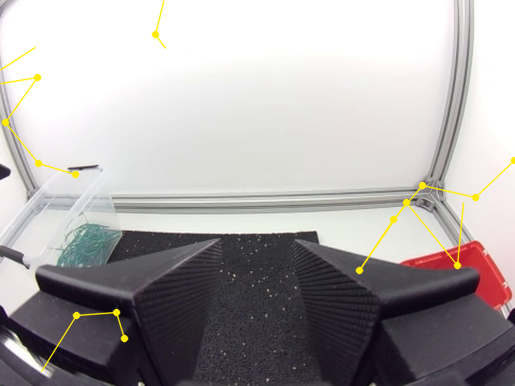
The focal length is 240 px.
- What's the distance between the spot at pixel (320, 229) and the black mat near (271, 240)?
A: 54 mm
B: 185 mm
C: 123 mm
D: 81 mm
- C
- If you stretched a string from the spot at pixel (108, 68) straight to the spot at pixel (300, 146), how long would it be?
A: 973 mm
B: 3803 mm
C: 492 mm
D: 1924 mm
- C
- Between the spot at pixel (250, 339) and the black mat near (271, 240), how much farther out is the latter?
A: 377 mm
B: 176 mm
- B
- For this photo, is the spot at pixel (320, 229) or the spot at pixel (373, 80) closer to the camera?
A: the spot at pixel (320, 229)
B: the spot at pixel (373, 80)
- B
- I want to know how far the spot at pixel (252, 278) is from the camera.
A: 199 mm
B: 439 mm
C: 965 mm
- B
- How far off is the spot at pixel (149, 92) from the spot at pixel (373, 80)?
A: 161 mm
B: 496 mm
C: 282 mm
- B
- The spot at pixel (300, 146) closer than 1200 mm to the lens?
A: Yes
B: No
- A
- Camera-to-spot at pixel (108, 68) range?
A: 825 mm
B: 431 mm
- B
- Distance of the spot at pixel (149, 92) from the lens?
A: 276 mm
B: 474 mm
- B
